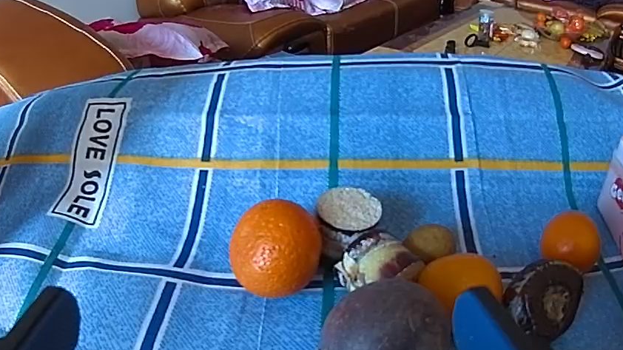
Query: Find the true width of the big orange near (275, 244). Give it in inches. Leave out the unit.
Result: 1.7
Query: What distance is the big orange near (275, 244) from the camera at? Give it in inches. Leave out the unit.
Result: 7.7
